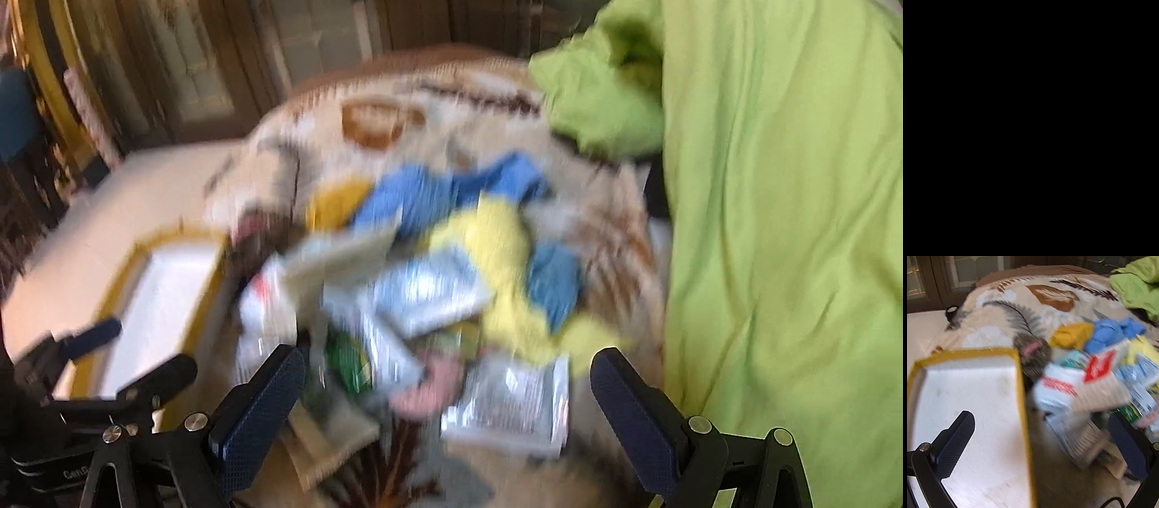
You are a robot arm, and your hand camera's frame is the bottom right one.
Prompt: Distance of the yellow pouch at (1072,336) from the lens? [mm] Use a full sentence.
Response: The distance between the lens and the yellow pouch at (1072,336) is 254 mm.

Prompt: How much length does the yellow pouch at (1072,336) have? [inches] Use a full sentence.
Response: Taking its longest dimension, the yellow pouch at (1072,336) measures about 2.6 in.

